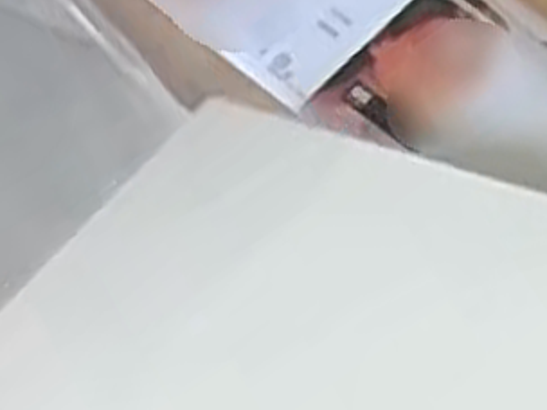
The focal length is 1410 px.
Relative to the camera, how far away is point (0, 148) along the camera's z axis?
632 millimetres

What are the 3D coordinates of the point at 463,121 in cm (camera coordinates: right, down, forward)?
(8.2, -3.6, 60.7)

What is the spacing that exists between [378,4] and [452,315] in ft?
0.71

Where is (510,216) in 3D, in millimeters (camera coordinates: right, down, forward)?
(83, 4, 491)

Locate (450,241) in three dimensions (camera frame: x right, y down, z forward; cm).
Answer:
(6.1, 1.3, 48.3)

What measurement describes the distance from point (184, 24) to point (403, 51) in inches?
4.19

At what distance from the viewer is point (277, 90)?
24.90 inches

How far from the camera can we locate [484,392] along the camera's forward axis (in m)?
0.44

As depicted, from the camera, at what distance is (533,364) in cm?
44.8

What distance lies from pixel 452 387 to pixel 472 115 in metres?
0.19

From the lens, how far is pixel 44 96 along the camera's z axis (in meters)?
0.64

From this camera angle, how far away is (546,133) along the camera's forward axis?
597 mm

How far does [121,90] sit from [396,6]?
130 mm

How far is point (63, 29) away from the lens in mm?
659

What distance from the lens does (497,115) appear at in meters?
0.61

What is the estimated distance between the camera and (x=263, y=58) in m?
0.64
